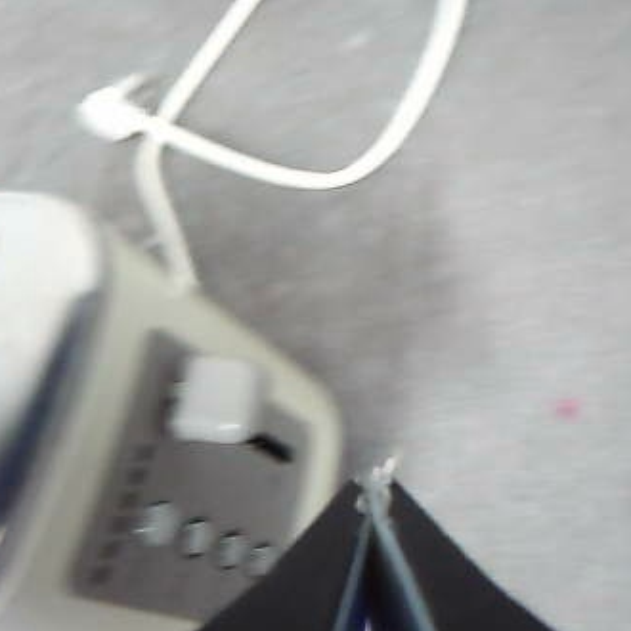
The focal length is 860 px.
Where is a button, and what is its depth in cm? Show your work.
Pixel: (157, 522)
Endpoints: (147, 543), (168, 502)
Apparent size = sqrt((168 - 147)^2 + (543 - 502)^2) = 46 px
Physical size: about 1.4 cm
Depth = focal length * physical size / apparent size = 860 * 1.4 / 46 = 26.2 cm
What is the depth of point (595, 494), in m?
0.343
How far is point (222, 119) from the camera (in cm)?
52.2
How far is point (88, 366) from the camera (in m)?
0.249
